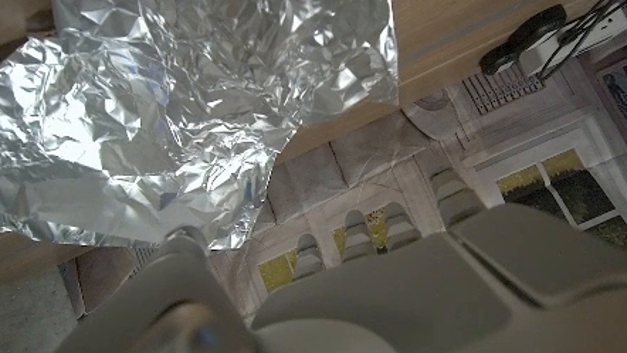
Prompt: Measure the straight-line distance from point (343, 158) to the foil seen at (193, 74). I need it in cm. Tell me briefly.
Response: Point (343, 158) and the foil seen at (193, 74) sit about 56.4 cm from each other.

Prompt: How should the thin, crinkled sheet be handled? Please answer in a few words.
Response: Grip it gently to avoid tearing.

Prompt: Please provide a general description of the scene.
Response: A grey robotic hand with several fingers extends into view from the bottom of the photo, close to a crumpled, shiny sheet. Behind it is a surface printed with a picture of a building with windows, next to a light wooden surface. A white object with black parts is partly visible at the upper right.

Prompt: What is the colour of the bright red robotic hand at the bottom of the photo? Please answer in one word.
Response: Grey

